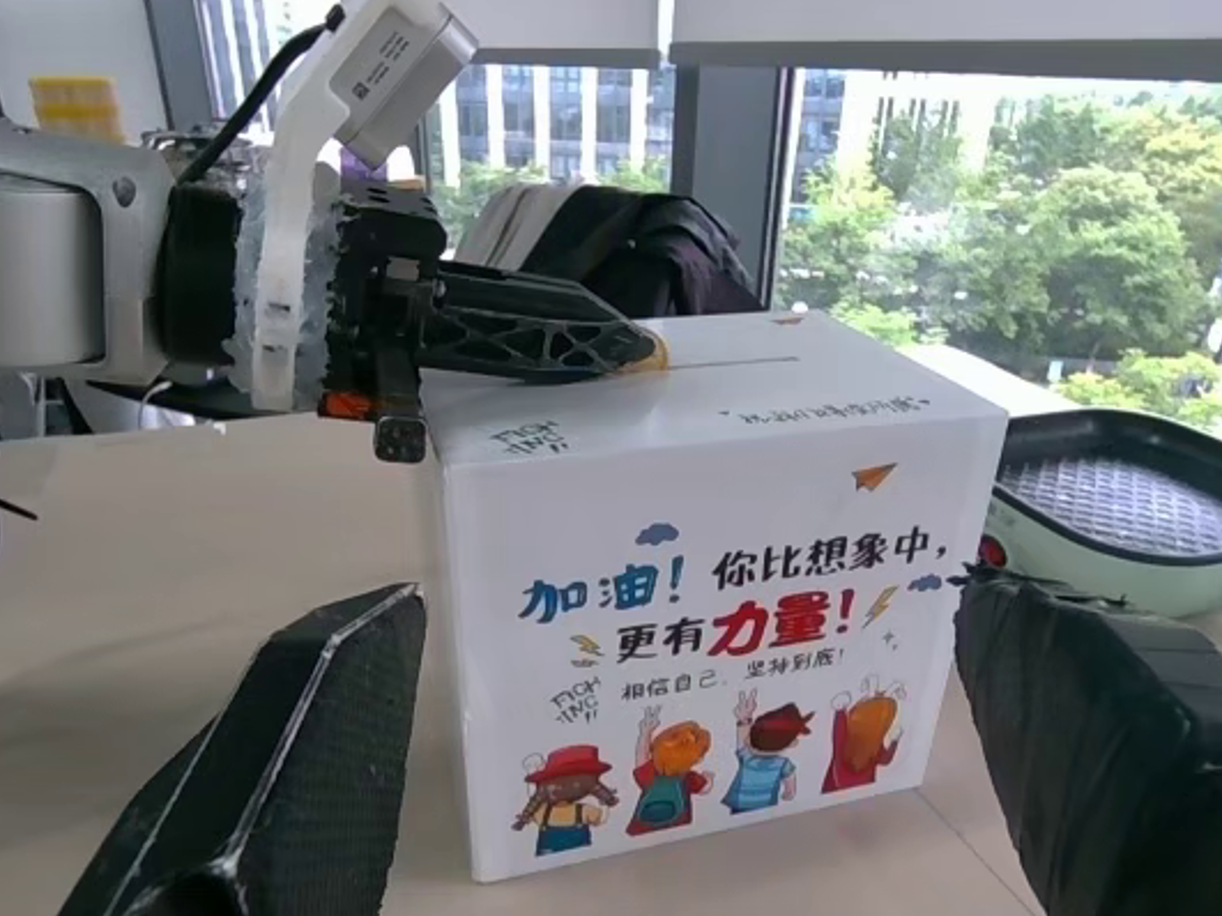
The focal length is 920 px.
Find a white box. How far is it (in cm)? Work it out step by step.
Location: (705, 548)
Edges: (450, 613), (963, 562)
Size in the image = sqrt((963 - 450)^2 + (613 - 562)^2) = 516 px
Actual size: about 15.3 cm
Depth = focal length * actual size / size in the image = 920 * 15.3 / 516 = 27.3 cm
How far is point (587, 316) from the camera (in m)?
0.28
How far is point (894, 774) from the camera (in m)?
0.32
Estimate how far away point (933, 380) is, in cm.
28.2
